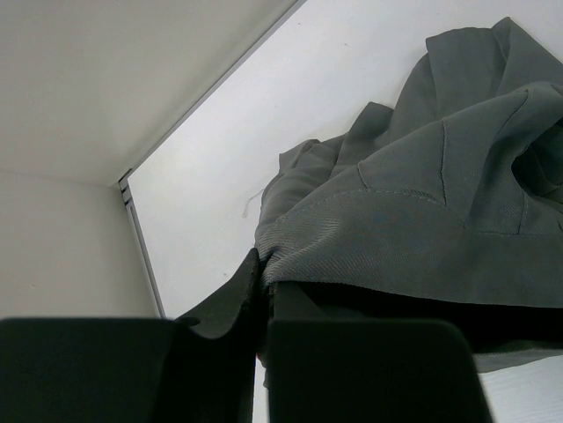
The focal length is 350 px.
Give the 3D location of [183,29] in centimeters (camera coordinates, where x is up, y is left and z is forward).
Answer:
(25.8, 13.7, 47.7)

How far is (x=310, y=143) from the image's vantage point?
45.8 centimetres

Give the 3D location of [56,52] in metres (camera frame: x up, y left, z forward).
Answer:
(0.206, 0.285, 0.433)

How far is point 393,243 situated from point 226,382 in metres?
0.091

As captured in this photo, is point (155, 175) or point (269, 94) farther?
point (155, 175)

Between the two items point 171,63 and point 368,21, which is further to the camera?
point 171,63

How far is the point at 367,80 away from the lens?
16.87 inches

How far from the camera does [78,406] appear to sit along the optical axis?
0.095ft

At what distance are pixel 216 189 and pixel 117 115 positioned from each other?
0.208 meters

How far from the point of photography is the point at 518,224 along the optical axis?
21.6 centimetres

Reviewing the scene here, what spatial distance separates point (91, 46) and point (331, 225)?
0.470 meters

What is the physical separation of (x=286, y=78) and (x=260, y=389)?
0.491m

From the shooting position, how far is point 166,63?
1.694 feet

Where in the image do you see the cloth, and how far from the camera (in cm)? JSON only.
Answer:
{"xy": [456, 167], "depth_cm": 19.1}

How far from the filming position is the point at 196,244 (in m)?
0.567

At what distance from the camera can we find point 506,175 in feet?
0.778

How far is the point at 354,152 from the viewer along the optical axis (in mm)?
401

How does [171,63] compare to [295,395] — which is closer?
[295,395]
